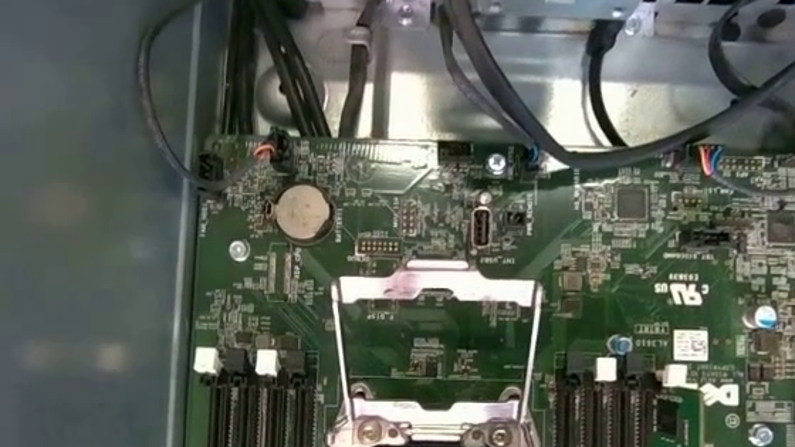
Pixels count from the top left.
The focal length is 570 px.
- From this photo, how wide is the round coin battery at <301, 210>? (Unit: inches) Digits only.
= 0.8
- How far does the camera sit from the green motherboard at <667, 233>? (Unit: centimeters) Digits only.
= 21.2
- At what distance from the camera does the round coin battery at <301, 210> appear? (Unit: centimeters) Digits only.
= 20.4
